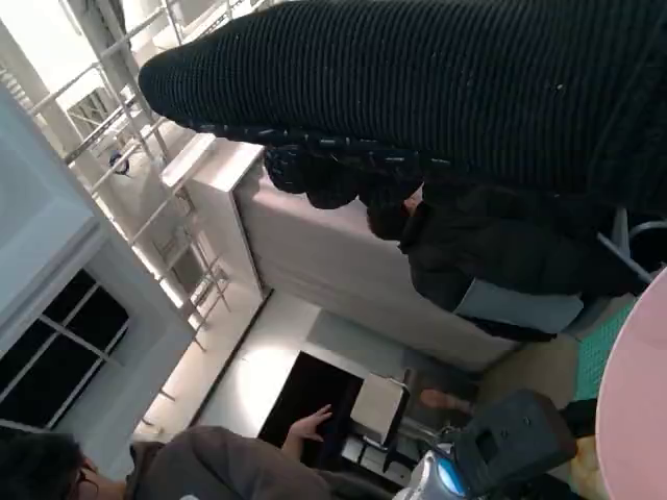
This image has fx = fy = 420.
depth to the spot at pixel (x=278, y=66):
2.8 in
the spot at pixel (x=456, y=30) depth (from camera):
2.4 in
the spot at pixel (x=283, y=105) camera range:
2.9 in
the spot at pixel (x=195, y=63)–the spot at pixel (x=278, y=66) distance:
0.7 in
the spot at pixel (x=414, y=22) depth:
2.5 in
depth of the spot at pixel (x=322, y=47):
2.7 in
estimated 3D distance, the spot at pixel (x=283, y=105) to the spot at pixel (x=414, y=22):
1.0 in
